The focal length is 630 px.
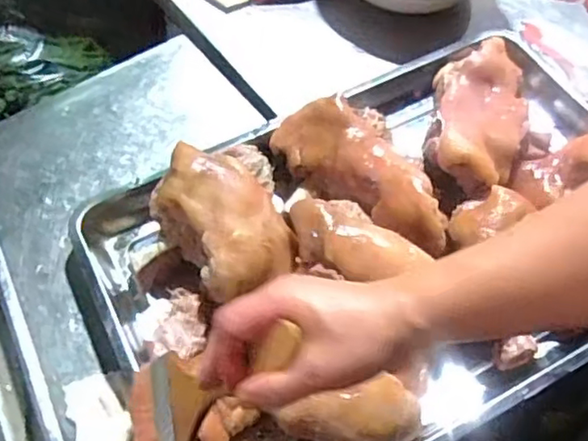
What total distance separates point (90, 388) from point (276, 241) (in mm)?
230

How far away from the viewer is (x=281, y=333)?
389 millimetres

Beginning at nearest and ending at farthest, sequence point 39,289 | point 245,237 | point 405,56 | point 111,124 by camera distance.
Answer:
1. point 245,237
2. point 39,289
3. point 111,124
4. point 405,56

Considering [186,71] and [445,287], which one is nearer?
[445,287]

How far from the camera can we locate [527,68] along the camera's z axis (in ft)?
2.574

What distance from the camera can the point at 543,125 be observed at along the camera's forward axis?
0.731 meters

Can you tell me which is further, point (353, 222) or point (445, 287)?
point (353, 222)

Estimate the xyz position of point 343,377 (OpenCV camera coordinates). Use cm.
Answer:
(3.0, 9.5, 37.9)

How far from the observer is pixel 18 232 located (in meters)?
0.693

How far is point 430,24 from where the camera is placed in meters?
0.923

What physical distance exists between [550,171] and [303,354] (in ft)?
1.458

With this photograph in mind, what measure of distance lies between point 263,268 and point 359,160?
6.20 inches

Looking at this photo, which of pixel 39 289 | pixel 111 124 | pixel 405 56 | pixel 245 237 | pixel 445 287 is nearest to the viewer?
pixel 445 287

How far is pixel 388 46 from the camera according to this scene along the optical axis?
89.0 centimetres

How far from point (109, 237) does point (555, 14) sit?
712 mm

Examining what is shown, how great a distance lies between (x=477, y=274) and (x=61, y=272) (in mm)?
467

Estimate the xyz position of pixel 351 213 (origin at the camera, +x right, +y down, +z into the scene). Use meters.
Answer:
(0.057, -0.007, 0.623)

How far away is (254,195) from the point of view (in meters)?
0.619

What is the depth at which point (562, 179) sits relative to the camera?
2.270 feet

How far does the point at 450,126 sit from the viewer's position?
657 mm

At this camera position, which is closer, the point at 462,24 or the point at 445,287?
the point at 445,287

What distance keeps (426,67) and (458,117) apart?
0.143 metres

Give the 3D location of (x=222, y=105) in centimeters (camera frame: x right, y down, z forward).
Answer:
(-9.1, -14.7, 80.3)
